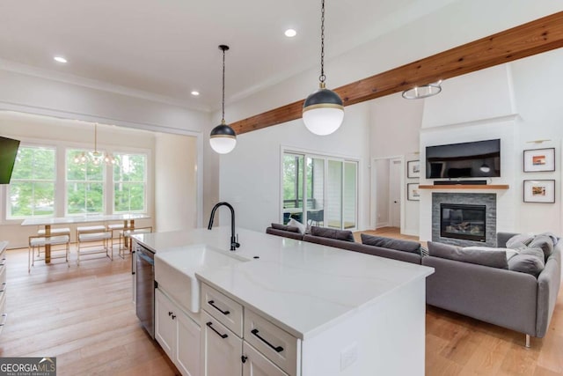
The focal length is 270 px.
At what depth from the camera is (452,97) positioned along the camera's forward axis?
625 centimetres

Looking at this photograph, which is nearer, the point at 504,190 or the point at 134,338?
the point at 134,338

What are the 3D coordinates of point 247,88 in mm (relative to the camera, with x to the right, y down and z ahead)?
(-543, -1594, 4375)

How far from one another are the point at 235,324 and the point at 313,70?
313cm

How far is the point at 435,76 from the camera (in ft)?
7.83

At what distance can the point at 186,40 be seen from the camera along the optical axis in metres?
2.91

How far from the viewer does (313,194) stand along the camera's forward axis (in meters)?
7.05

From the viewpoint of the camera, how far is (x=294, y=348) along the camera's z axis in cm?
98

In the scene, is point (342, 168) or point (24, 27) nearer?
point (24, 27)

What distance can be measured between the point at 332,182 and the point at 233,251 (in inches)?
230

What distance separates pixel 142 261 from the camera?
2.47 meters

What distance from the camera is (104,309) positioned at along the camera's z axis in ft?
10.2

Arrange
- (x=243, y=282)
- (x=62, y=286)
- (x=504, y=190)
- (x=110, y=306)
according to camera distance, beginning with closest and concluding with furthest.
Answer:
(x=243, y=282)
(x=110, y=306)
(x=62, y=286)
(x=504, y=190)

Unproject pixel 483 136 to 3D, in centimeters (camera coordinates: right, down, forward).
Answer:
(432, -111, 584)

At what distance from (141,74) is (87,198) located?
16.0 feet

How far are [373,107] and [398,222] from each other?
3.94m

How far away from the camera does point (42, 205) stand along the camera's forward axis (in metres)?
6.54

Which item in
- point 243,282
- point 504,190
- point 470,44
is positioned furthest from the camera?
point 504,190

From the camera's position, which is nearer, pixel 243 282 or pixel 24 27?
pixel 243 282

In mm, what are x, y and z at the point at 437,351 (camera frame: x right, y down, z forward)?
(1333, 1397, 2330)

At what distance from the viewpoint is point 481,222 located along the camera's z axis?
19.2ft

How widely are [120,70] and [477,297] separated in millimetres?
4931

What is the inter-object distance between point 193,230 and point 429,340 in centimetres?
267
